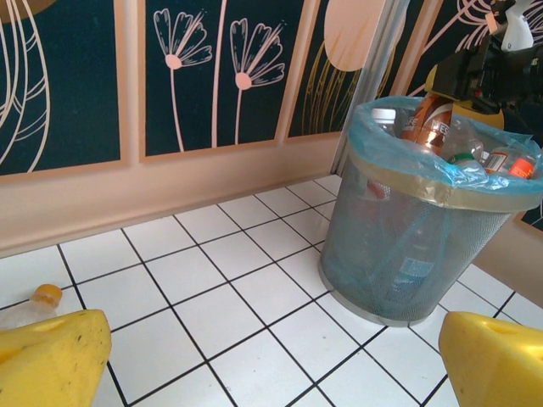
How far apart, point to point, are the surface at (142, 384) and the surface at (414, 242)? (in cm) 37 centimeters.
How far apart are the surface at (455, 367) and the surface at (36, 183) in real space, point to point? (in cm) 59 centimeters.
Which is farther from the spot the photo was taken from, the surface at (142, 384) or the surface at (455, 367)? The surface at (142, 384).
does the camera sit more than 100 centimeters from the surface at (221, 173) No.
